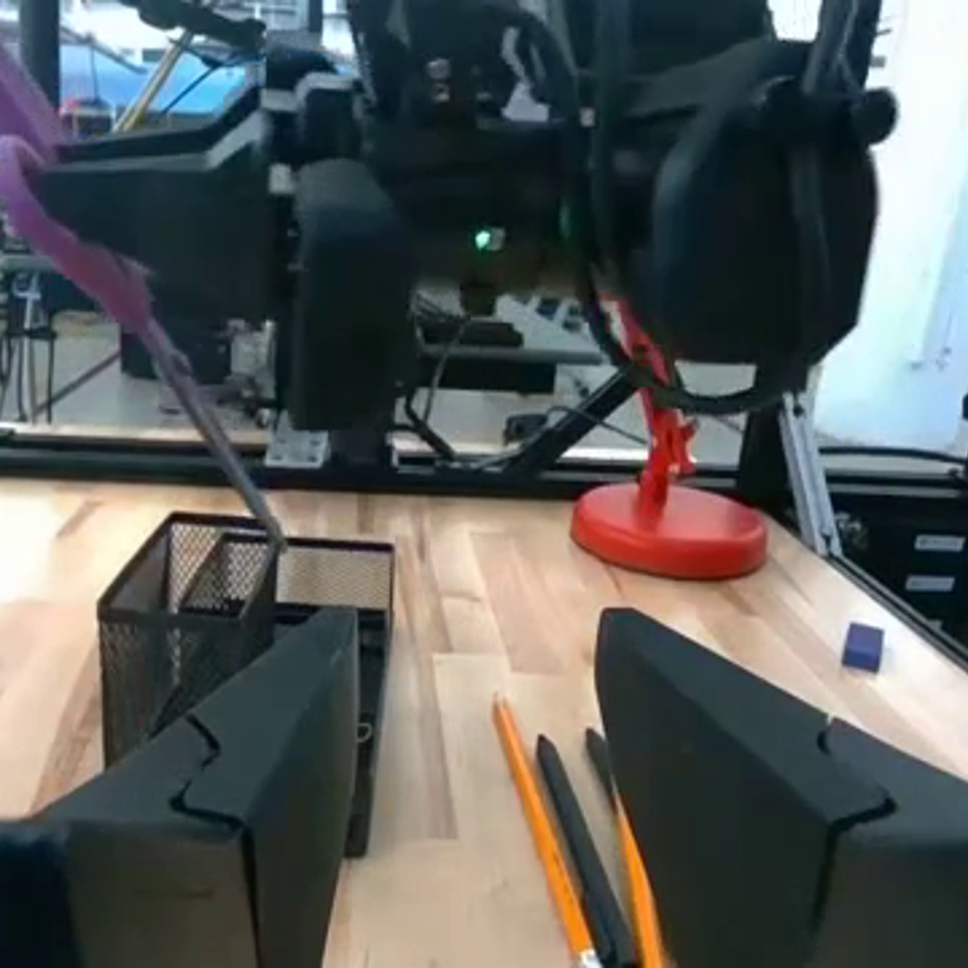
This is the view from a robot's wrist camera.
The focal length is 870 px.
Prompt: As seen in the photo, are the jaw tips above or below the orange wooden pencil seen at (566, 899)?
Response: In the photo, the jaw tips are above the orange wooden pencil seen at (566, 899).

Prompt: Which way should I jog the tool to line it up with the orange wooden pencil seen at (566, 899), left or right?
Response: Right for the orange wooden pencil seen at (566, 899).

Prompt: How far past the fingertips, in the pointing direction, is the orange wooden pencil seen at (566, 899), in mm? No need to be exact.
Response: Estimated 158 mm.

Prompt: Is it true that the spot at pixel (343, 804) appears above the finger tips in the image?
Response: No.

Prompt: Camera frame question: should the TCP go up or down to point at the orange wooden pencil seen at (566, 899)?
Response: I'd say down.

